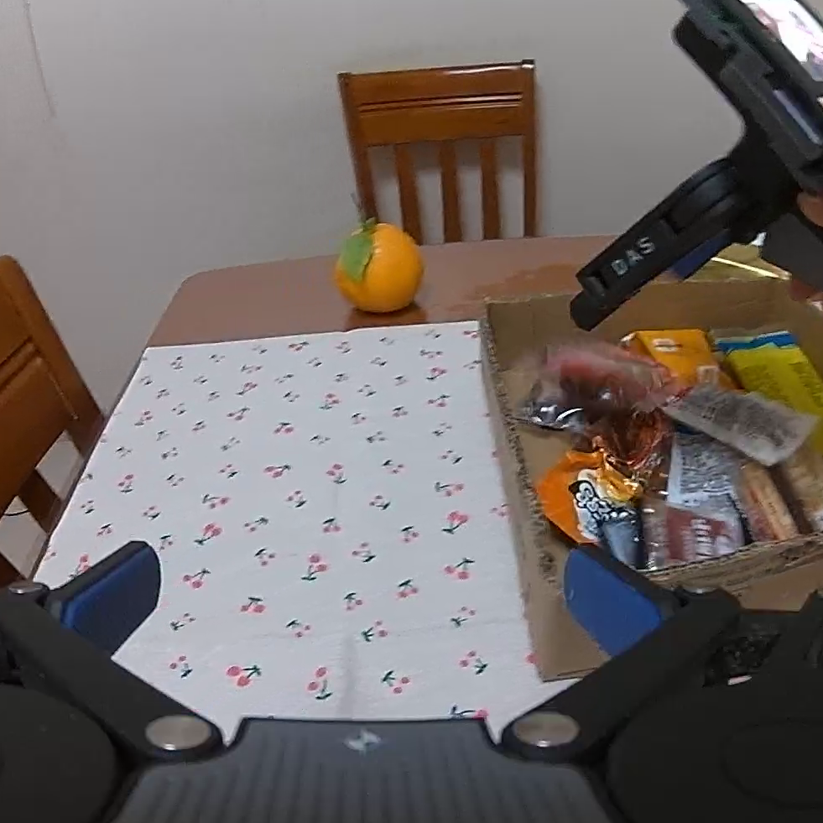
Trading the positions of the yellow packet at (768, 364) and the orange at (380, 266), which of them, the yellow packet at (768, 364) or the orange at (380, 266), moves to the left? the yellow packet
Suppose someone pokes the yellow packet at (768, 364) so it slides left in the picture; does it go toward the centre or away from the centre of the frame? toward the centre
